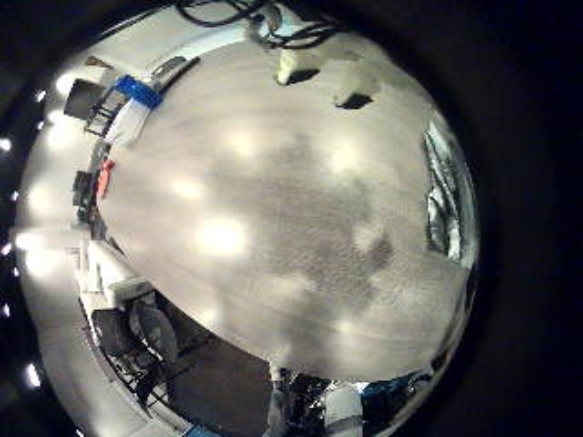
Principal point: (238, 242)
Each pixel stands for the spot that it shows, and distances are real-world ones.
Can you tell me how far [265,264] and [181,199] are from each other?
196 mm

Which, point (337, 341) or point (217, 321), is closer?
point (337, 341)

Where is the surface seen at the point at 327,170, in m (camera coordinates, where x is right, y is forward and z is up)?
(0.120, 0.149, 0.097)

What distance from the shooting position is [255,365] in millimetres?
995

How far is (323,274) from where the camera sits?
5.96 inches

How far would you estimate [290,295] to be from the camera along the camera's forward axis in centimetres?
16.7

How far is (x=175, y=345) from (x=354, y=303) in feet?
3.435

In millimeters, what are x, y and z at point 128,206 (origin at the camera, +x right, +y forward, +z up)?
(-336, 342, 110)

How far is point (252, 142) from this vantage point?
7.51 inches

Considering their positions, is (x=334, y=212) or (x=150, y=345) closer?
(x=334, y=212)

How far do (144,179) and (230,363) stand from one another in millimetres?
1624

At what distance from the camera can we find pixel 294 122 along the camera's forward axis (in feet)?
0.534

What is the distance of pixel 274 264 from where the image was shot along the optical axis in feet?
0.580

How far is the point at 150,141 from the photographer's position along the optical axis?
322 millimetres

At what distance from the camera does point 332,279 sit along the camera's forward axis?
146 millimetres

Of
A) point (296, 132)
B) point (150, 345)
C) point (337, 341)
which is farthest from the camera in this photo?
point (150, 345)

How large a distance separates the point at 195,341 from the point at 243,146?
1.698 m

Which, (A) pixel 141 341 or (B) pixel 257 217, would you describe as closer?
(B) pixel 257 217

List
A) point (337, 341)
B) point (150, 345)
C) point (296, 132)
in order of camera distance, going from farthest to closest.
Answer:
point (150, 345)
point (296, 132)
point (337, 341)

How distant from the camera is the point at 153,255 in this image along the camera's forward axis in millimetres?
277

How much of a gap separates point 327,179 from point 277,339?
235mm

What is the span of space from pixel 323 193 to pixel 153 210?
330 mm

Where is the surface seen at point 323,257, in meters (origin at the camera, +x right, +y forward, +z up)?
(0.107, 0.152, -0.019)
